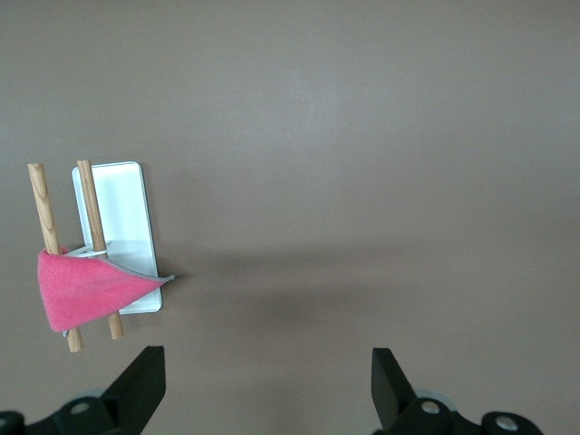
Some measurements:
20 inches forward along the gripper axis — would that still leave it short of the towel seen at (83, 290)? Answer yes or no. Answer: No.
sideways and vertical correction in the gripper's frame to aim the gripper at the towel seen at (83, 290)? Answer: Left 9.7 inches, then down 1.8 inches.
